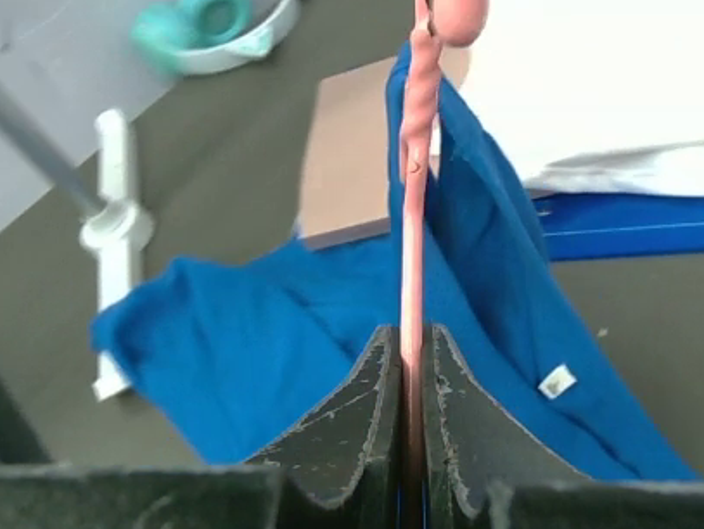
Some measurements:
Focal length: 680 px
checking depth order, point (x=16, y=353) or point (x=678, y=339) nearer the camera?
[A] point (x=678, y=339)
[B] point (x=16, y=353)
A
Tell me which of point (x=559, y=170) and point (x=109, y=204) sits nearer to the lens.
[A] point (x=109, y=204)
[B] point (x=559, y=170)
B
Is point (x=172, y=125) or point (x=90, y=213) the nearer one?
[A] point (x=172, y=125)
[B] point (x=90, y=213)
B
Point (x=172, y=125) and point (x=530, y=125): distance?
[A] 422 millimeters
[B] 209 millimeters
A
